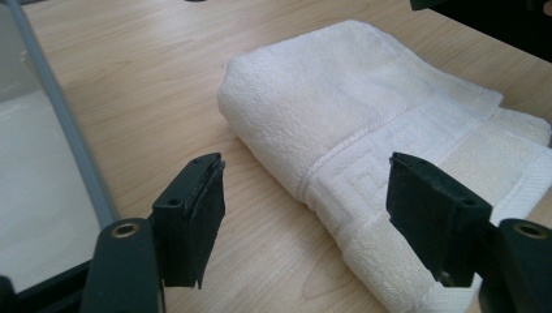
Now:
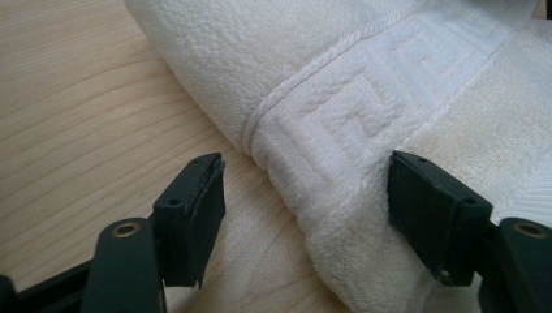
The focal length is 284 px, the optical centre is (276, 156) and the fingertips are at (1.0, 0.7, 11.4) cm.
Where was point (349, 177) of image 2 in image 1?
[366, 212]
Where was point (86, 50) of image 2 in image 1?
[188, 134]
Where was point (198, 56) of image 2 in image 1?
[270, 143]
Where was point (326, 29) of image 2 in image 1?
[346, 126]
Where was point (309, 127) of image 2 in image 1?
[337, 183]
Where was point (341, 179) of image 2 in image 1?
[360, 214]
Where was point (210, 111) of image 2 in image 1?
[277, 175]
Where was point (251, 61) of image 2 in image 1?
[302, 146]
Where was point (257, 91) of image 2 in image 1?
[306, 163]
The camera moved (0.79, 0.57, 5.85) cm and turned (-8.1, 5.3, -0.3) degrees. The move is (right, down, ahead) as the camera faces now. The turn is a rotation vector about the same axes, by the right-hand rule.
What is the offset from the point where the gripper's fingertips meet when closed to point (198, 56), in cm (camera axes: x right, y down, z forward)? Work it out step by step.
Match in image 1: (270, 143)
Lens distortion: small
Without the rotation = (270, 143) rotated by (8.1, -5.3, 0.3) degrees = (243, 102)
Disparity in y = 102 - 56 = 46 px
Pixels from centre = 102 - 156 = -54 px
Depth = (focal length · move down - pixels from centre · move ahead) / disparity = (284 · 0.57 - (-54) · 5.85) / 46 = (161.88 - (-315.9)) / 46 = 477.78 / 46 = 10.4 cm
Right of the camera = (x - centre x) · depth / focal length = (198 - 276) · 10.4 / 284 = -2.9 cm
Down from the camera = (y - centre y) · depth / focal length = (56 - 156) · 10.4 / 284 = -3.7 cm
From the fingertips = (right, down, depth) - fingertips = (-2.9, -3.7, 10.4) - (1.0, 0.7, 11.4) = (-3.9, -4.4, -1.0) cm
Would the fingertips close on that exact spot? no
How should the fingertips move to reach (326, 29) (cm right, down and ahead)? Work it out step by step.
Match in image 1: (346, 126)
Lens distortion: small
Without the rotation = (346, 126) rotated by (8.1, -5.3, 0.3) degrees = (320, 86)
Disparity in y = 86 - 29 = 57 px
Pixels from centre = 86 - 156 = -70 px
Depth = (focal length · move down - pixels from centre · move ahead) / disparity = (284 · 0.57 - (-70) · 5.85) / 57 = (161.88 - (-409.5)) / 57 = 571.38 / 57 = 10.0 cm
Right of the camera = (x - centre x) · depth / focal length = (326 - 276) · 10.0 / 284 = 1.8 cm
Down from the camera = (y - centre y) · depth / focal length = (29 - 156) · 10.0 / 284 = -4.5 cm
From the fingertips = (right, down, depth) - fingertips = (1.8, -4.5, 10.0) - (1.0, 0.7, 11.4) = (0.8, -5.2, -1.4) cm
Would the fingertips close on that exact spot? no
